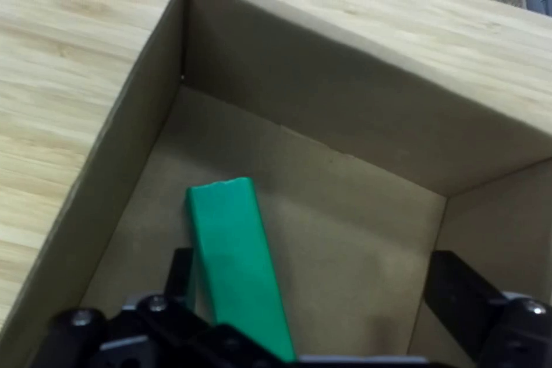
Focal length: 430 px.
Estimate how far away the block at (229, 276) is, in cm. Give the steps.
Physical span ~ 2.9 cm
Edge pixels: (204, 283), (273, 266)
Span in pixels = sqrt((273 - 204)**2 + (283 - 266)**2) = 71 px
Distance from the camera = focal length * physical span / span in pixels = 430 * 2.9 / 71 = 17.6 cm
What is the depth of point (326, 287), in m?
0.19
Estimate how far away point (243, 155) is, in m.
0.20
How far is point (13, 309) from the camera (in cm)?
10.7
